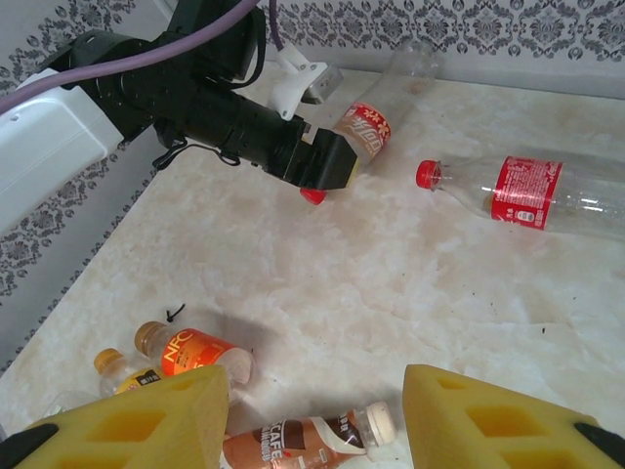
Toward the red label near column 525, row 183: must the cap near column 381, row 420 shift left or right in the frame? Answer in JSON. -> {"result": "right"}
Picture the gripper moving 10 inches forward the way it points: would its fingertips end up past the cap near column 381, row 420? Answer in JSON. -> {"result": true}
Up or down: where is the cap near column 381, row 420 in the image relative to the red label? Answer in JSON. -> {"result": "down"}
